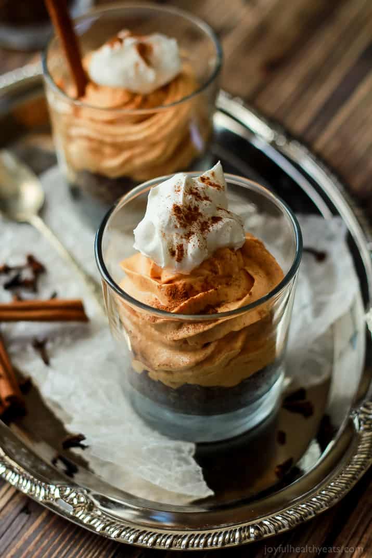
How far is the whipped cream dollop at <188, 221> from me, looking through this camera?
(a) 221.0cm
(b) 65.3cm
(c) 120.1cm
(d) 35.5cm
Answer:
(d)
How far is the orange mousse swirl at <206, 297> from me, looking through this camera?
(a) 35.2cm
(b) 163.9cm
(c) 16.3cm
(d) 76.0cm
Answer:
(a)
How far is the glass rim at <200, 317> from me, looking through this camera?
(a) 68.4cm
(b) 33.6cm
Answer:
(b)
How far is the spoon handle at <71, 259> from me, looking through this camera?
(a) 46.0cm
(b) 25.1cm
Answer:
(a)
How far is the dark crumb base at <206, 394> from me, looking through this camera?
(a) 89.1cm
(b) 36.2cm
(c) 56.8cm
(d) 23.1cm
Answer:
(b)
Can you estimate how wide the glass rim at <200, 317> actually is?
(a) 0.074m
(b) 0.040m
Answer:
(a)
